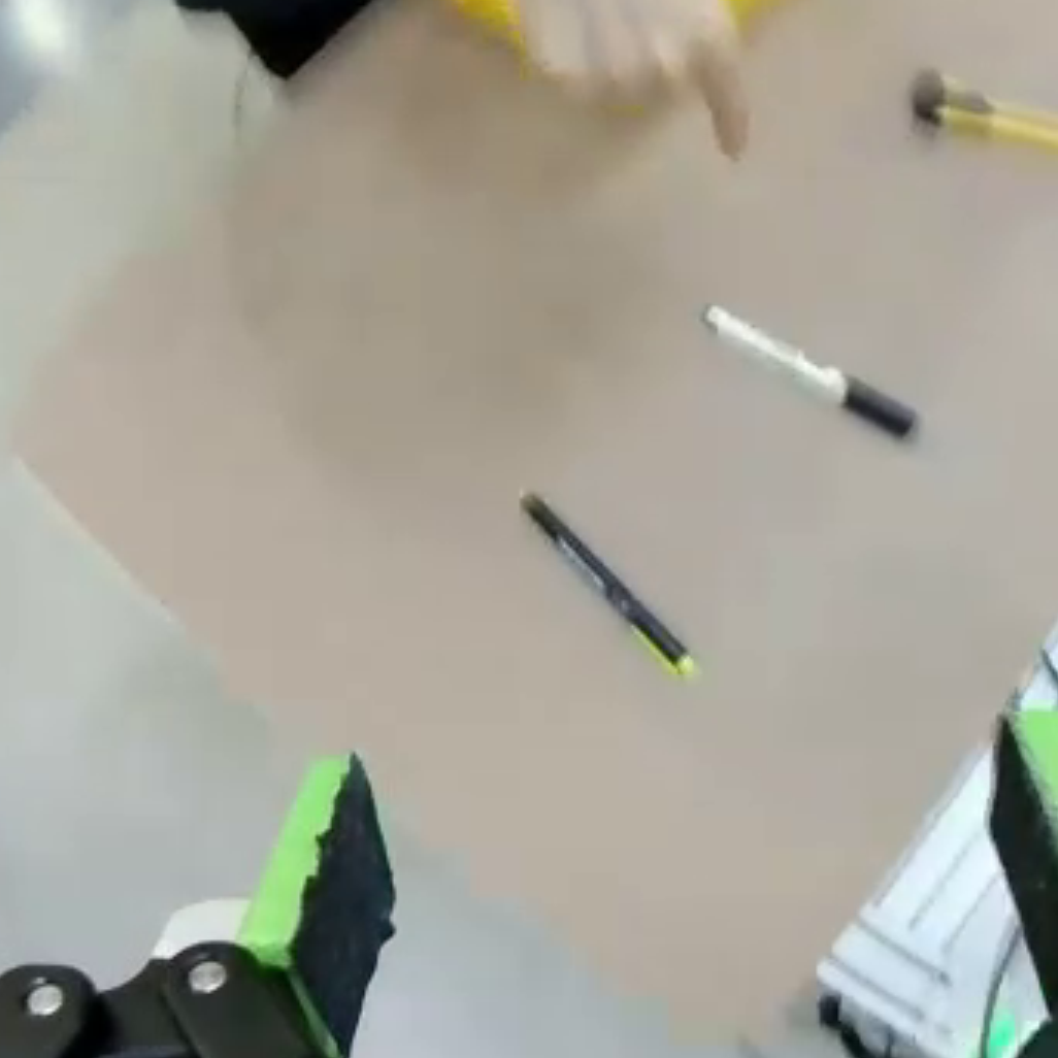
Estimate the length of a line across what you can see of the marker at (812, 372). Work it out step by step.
Real size: about 13.8 cm
Endpoints: (703, 314), (913, 427)
Size in pixels = sqrt((913 - 703)^2 + (427 - 314)^2) = 238 px
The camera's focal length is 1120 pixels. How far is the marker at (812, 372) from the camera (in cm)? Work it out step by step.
Distance from the camera = focal length * real size / size in pixels = 1120 * 13.8 / 238 = 64.9 cm
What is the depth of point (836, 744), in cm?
57.2
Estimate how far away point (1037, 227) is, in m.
0.67
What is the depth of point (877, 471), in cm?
62.0
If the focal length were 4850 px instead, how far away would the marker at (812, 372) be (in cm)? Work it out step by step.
Distance from the camera = focal length * real size / size in pixels = 4850 * 13.8 / 238 = 281.2 cm
